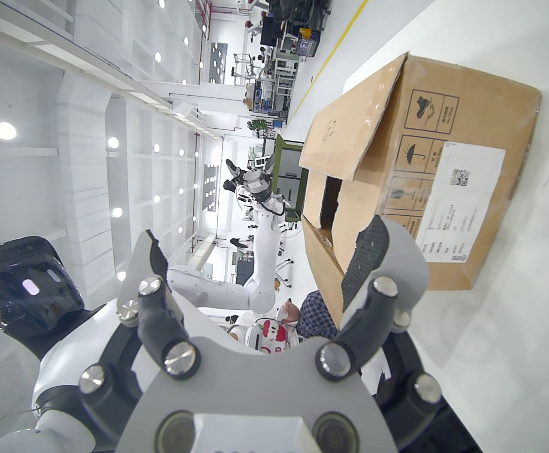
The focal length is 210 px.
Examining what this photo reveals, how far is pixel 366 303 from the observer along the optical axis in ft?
0.231

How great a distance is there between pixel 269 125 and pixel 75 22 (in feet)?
14.657

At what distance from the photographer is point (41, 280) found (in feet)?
1.329

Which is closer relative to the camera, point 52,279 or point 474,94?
point 474,94

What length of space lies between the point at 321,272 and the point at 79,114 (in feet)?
15.858

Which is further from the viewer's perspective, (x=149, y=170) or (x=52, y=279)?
(x=149, y=170)

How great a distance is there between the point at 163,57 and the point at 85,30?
2211 mm

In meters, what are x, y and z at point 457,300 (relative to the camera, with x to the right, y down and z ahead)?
(0.263, 0.110, 0.259)

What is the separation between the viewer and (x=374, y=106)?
187 millimetres

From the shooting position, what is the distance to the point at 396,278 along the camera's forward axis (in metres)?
0.076

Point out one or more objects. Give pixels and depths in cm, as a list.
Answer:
- box (429, 170): 19.2 cm

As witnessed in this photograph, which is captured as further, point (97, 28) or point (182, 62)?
point (182, 62)

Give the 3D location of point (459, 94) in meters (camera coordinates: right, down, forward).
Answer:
(0.180, -0.116, 0.170)

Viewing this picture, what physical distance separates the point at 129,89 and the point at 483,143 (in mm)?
5296

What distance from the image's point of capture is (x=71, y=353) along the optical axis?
320 mm

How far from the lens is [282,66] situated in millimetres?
4826

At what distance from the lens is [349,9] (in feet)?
7.157

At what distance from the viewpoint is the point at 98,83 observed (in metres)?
3.329
